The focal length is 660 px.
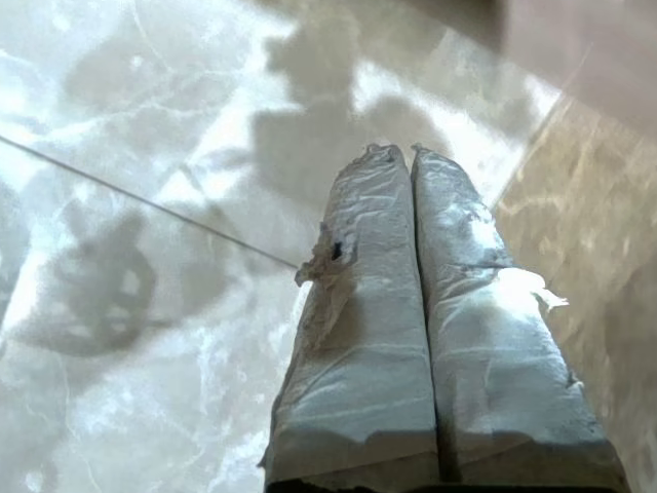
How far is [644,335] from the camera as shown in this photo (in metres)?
0.376

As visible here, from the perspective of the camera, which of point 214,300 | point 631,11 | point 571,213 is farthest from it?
point 214,300

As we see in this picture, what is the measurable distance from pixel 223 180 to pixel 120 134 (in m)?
0.095

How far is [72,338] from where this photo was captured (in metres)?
0.648

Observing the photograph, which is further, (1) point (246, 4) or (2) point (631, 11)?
(1) point (246, 4)

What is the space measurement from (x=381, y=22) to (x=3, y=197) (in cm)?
36.1

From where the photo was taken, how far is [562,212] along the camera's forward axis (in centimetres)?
50.2

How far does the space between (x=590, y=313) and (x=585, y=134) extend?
0.160 meters

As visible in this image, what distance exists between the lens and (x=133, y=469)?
0.719 meters

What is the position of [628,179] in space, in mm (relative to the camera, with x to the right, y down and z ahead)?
(205, -46, 441)

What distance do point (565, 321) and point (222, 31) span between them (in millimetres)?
349

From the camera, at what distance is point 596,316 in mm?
420

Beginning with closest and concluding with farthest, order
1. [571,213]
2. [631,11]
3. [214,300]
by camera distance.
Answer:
1. [631,11]
2. [571,213]
3. [214,300]

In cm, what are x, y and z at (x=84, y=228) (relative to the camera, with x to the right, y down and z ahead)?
(-21.8, -1.7, 60.2)

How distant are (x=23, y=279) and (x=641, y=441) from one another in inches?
20.77

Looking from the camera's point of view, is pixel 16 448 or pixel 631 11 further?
pixel 16 448

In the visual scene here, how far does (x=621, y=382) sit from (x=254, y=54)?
1.218ft

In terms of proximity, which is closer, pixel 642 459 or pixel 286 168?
pixel 642 459

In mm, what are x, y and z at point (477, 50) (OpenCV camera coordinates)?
(129, -167, 554)

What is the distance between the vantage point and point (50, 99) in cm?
55.4

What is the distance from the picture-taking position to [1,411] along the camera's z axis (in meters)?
0.681

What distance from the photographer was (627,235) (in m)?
0.421

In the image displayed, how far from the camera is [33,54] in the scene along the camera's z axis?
0.539 meters
